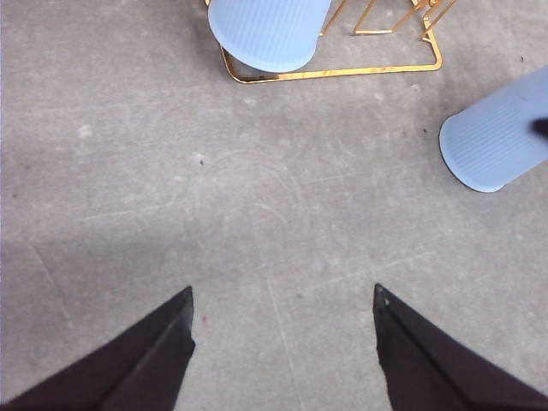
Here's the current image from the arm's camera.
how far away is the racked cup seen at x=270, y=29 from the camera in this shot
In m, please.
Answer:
0.257 metres.
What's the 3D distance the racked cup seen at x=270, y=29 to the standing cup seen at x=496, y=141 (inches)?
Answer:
8.2 inches.
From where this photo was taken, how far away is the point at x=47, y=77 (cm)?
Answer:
27.3 centimetres.
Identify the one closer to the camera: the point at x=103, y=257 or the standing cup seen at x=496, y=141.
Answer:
The point at x=103, y=257.
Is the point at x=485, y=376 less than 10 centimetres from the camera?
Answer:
Yes.
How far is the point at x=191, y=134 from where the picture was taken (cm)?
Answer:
29.5 centimetres.
